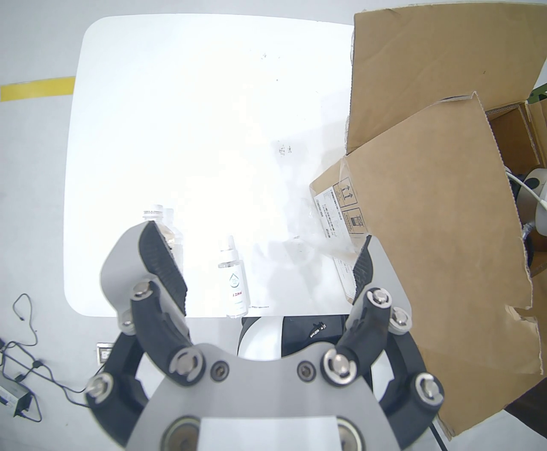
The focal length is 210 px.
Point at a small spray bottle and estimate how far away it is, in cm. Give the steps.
Location: (232, 277)
Edges: (224, 239), (238, 317)
Size in the image = √((238 − 224)² + (317 − 239)²) = 79 px
Physical size ≈ 13.3 cm
Depth = focal length × physical size / size in the image = 210 × 13.3 / 79 = 35.4 cm
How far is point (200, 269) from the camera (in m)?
0.38
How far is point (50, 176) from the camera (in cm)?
89.2
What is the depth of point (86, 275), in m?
0.36
